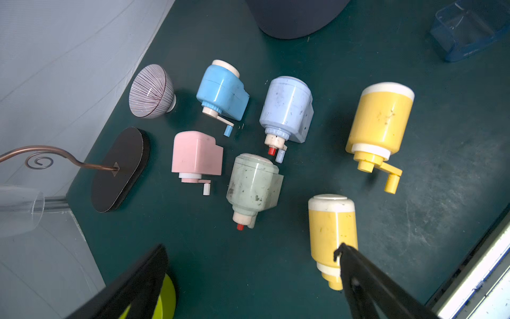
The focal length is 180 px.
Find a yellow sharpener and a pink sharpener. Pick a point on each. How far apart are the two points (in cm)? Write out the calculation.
Yellow sharpener: pixel (386, 100), depth ~ 17.4 cm
Pink sharpener: pixel (197, 158), depth ~ 27.1 cm
Offset across the image ~ 22.1 cm
Depth offset = 27.1 - 17.4 = 9.7 cm
Total distance = sqrt(offset across the image**2 + depth offset**2) = sqrt(22.1**2 + 9.7**2) = 24.1 cm
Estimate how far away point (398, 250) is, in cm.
21.7
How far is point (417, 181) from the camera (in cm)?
22.0
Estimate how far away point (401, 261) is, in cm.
21.4
